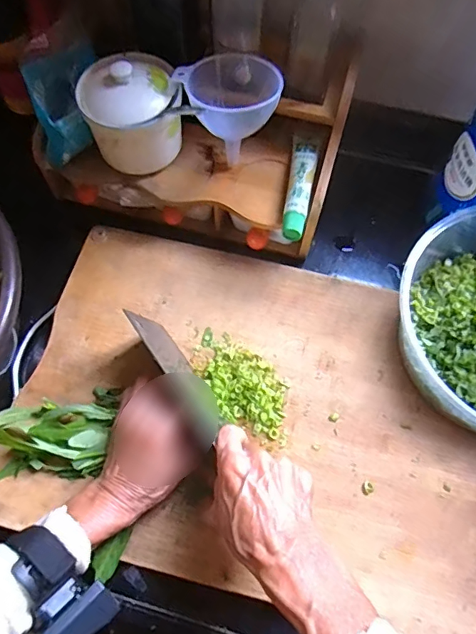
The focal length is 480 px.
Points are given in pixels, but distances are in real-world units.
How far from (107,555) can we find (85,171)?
0.388 m

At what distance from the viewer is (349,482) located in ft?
1.496

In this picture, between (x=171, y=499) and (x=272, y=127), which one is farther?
(x=272, y=127)

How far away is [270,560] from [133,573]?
240 millimetres

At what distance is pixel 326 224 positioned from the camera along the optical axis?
1.923ft

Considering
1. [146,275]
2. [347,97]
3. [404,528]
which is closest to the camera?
[404,528]

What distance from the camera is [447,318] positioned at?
46.5cm

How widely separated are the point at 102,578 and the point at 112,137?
40.5 centimetres

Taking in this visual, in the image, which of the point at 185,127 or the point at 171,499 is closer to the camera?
the point at 171,499

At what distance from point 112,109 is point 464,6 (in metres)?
0.370

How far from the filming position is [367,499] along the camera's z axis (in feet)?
1.478

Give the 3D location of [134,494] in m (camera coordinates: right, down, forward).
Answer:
(-0.086, 0.147, 0.399)

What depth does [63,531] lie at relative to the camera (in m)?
0.365

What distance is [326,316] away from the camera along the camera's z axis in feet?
1.718

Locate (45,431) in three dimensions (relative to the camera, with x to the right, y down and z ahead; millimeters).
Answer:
(-177, 105, 445)

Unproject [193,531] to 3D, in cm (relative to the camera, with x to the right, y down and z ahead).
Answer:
(-4.0, 19.2, 43.4)

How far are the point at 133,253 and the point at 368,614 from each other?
412 millimetres

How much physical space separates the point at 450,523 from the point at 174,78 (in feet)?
1.607

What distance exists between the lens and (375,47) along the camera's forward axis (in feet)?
1.676

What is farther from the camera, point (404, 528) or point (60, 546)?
point (404, 528)

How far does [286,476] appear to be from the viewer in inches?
14.07

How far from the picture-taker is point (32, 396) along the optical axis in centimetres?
48.1

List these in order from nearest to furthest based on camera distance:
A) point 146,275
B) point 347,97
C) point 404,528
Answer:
1. point 404,528
2. point 347,97
3. point 146,275
